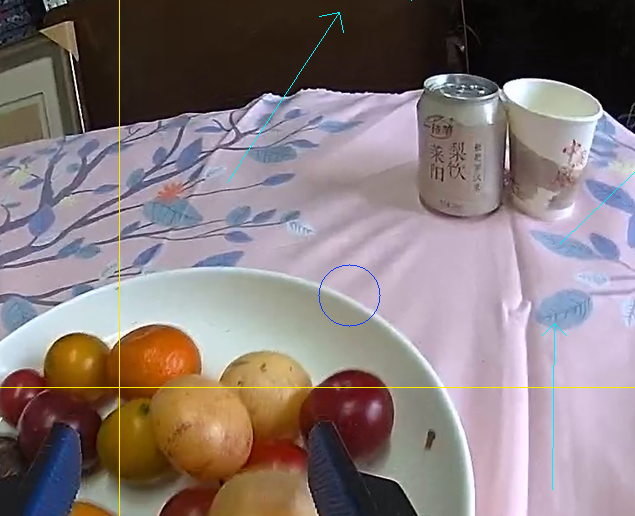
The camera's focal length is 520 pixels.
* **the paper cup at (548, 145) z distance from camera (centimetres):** 32
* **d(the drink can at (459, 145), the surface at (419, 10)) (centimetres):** 81
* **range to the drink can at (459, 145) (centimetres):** 33
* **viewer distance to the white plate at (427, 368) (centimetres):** 21
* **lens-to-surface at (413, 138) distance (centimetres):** 46
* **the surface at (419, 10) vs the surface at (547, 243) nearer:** surface at (547, 243)
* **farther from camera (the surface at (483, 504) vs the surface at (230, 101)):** surface at (230, 101)
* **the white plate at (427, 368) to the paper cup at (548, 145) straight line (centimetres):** 19
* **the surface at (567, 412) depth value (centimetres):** 22
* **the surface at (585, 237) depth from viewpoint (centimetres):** 32
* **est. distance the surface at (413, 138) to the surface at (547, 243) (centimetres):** 18
